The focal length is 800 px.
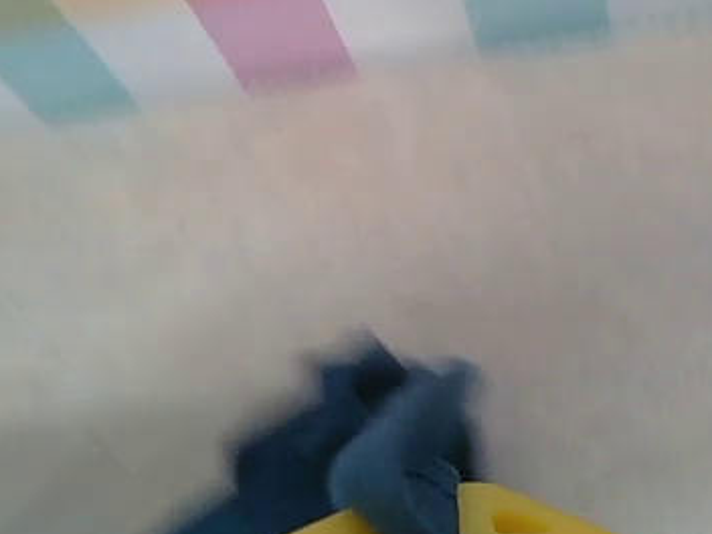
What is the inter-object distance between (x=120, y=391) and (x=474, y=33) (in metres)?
0.31

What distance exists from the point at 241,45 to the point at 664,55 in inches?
10.97

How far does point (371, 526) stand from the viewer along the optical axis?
7.9 centimetres

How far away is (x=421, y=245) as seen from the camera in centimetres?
45.3

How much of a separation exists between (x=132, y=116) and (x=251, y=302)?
0.21 meters

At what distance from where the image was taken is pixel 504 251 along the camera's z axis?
0.43 metres

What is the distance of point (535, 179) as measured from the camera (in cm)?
44.8

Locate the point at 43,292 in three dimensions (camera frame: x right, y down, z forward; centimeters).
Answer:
(-20.2, 1.6, 54.1)

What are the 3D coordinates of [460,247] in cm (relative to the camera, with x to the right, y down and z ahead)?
(5.9, -1.1, 44.3)

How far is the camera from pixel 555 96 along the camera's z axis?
47.3 centimetres

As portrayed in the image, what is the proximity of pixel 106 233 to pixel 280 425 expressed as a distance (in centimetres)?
20.6

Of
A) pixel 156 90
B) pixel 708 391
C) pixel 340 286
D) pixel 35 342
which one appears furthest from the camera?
pixel 156 90

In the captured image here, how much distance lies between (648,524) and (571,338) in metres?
0.10

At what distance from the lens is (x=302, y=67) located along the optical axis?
555 mm

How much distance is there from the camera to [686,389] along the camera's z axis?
0.36 meters

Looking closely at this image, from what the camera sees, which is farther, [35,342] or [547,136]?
[35,342]

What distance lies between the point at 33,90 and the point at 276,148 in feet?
0.69

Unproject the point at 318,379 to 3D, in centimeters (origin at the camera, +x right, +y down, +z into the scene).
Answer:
(-1.9, 5.9, 43.0)

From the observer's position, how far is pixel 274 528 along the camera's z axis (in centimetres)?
38.6

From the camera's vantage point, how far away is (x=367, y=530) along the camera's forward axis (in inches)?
3.12

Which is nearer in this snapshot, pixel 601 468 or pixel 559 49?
pixel 601 468

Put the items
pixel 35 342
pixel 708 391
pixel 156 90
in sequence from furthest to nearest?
pixel 156 90 > pixel 35 342 > pixel 708 391

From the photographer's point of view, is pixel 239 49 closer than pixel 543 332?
No
